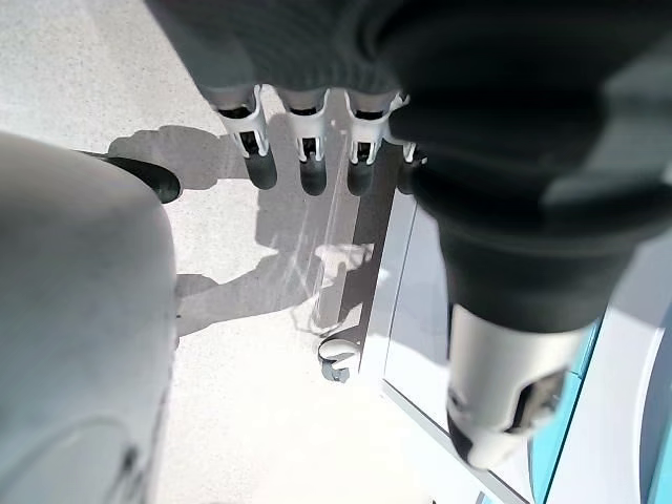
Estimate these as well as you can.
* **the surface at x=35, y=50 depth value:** 485 millimeters
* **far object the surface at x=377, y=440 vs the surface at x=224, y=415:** the surface at x=377, y=440
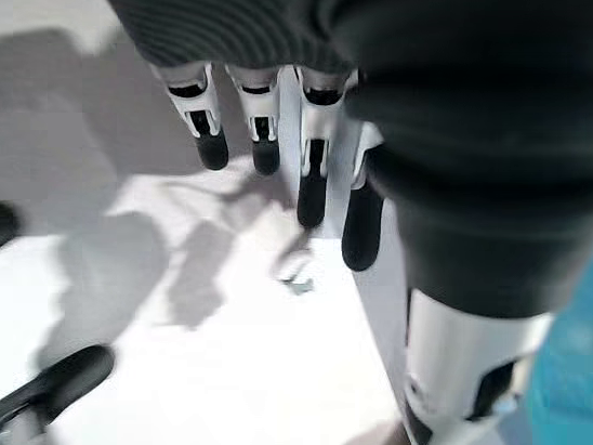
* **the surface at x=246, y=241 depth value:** 729 millimeters
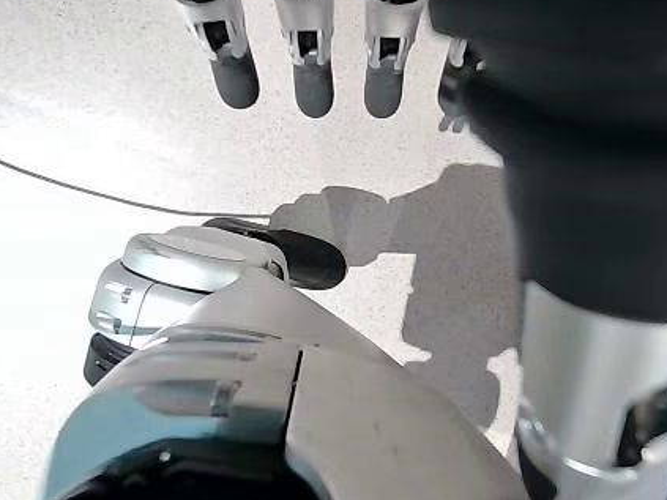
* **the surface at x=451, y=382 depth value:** 712 millimeters
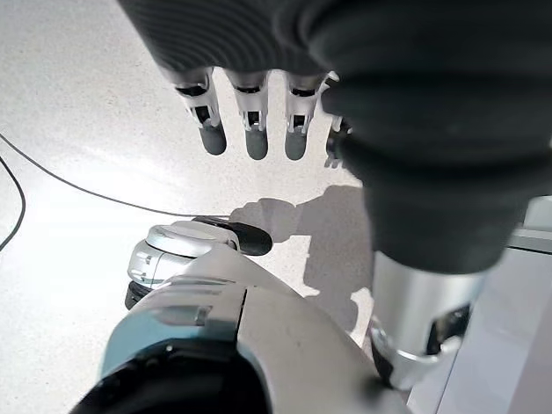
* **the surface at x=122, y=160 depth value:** 596 millimeters
